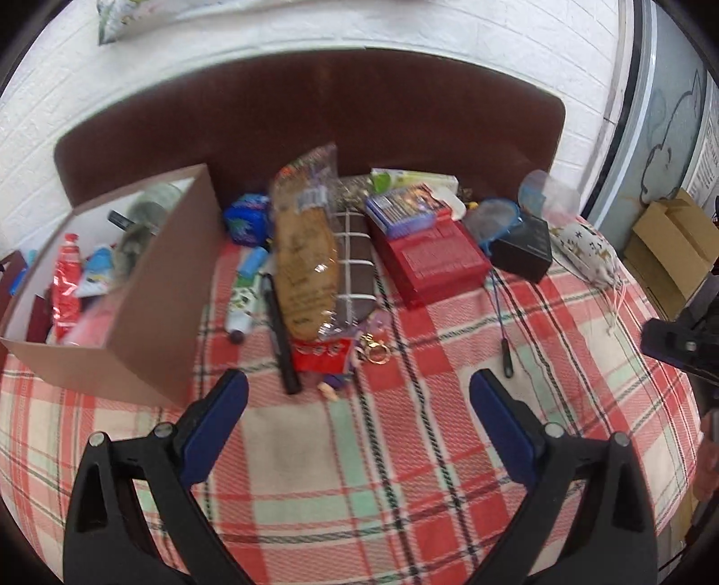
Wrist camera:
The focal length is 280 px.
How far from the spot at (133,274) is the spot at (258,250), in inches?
The estimated distance from the spot at (133,274) to the spot at (258,250) is 6.6in.
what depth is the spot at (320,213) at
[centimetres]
In this image, the depth of the spot at (320,213) is roughly 27.8cm.
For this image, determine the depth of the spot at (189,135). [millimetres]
The spot at (189,135) appears at a camera distance of 260mm.
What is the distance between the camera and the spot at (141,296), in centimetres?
Measured from the camera, the spot at (141,296) is 16.2cm away.
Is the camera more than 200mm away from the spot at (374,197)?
yep
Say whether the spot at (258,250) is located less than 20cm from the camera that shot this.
nope
